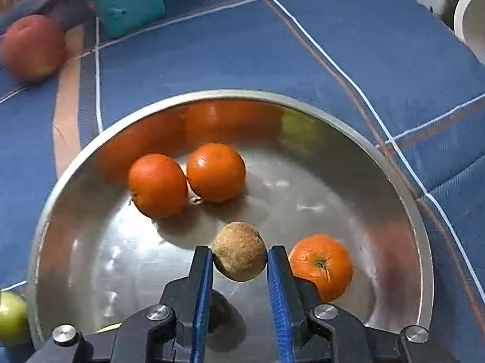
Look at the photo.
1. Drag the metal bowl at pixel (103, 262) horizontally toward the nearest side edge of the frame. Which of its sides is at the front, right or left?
left
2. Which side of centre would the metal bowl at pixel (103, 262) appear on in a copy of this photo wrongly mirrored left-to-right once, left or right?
right
